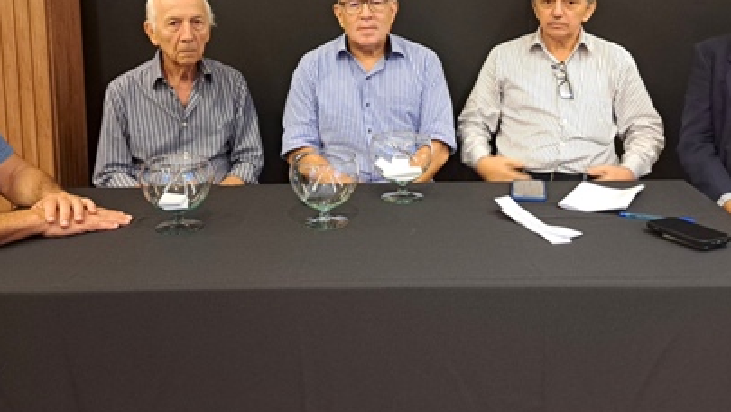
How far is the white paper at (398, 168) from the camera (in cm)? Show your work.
Edges: (376, 167), (421, 167)
Actual size parallel to the image plane ~ 11.0 cm
Size in the image = 421 - 376 = 45 px
Focal length ~ 800 px
Depth = focal length * actual size / size in the image = 800 * 11.0 / 45 = 195.6 cm
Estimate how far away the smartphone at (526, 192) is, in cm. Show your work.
Edges: (510, 191), (546, 191)
Actual size parallel to the image plane ~ 8.9 cm
Size in the image = 546 - 510 = 36 px
Depth = focal length * actual size / size in the image = 800 * 8.9 / 36 = 197.8 cm
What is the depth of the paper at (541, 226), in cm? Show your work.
Edges: (495, 202), (572, 241)
Actual size parallel to the image plane ~ 18.3 cm
Size in the image = sqrt((572 - 495)**2 + (241 - 202)**2) = 86 px
Depth = focal length * actual size / size in the image = 800 * 18.3 / 86 = 170.2 cm
